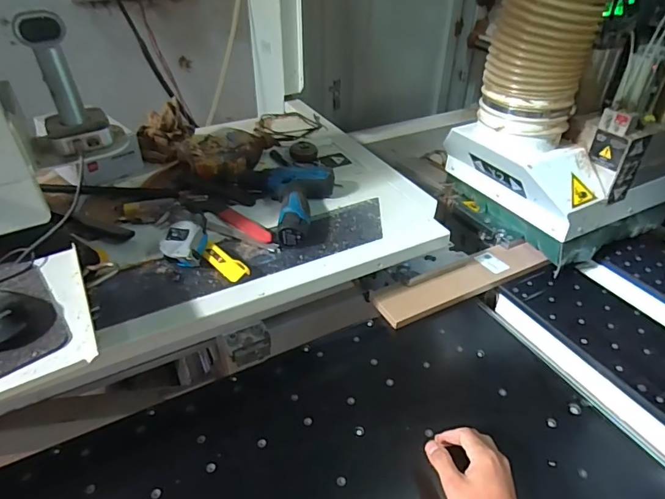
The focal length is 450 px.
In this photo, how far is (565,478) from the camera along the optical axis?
59.3 centimetres

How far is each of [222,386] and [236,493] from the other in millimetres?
165

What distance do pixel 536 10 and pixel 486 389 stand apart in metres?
0.586

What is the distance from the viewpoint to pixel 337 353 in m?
0.752

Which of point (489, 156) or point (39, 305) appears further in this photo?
point (489, 156)

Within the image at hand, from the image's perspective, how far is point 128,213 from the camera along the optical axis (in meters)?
0.804

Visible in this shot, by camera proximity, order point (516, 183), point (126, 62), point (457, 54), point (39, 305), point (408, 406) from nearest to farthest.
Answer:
1. point (39, 305)
2. point (408, 406)
3. point (516, 183)
4. point (457, 54)
5. point (126, 62)

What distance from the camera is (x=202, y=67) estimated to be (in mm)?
2247

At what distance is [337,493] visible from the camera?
0.569 meters

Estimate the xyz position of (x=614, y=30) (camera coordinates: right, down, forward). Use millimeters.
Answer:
(484, -376, 779)

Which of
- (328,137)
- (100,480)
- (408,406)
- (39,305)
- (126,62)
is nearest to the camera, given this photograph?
(39,305)

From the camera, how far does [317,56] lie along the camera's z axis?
4.698 feet

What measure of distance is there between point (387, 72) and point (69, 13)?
1278mm

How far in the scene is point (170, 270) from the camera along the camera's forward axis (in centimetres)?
70.5

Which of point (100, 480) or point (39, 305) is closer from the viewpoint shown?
point (39, 305)

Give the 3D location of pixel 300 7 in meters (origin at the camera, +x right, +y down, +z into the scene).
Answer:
(-0.079, -0.599, 1.124)

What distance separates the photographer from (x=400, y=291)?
2.781 ft

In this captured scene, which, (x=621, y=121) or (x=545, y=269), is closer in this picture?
(x=621, y=121)

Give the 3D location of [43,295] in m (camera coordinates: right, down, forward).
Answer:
(-0.333, 0.053, 0.522)

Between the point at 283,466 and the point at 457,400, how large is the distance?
273 mm

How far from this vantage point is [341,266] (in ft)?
2.358

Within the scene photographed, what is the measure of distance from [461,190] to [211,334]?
67.9 centimetres

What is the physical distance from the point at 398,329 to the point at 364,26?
1.131 meters
